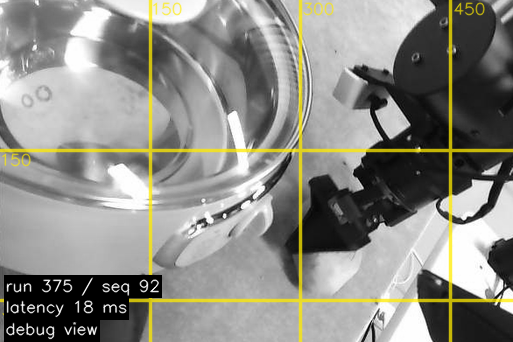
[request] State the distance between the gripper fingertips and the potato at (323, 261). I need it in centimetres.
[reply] 21.8 centimetres
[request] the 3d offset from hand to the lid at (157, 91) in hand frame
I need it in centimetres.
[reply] 11.0 centimetres to the left, 4.3 centimetres up, 24.1 centimetres forward
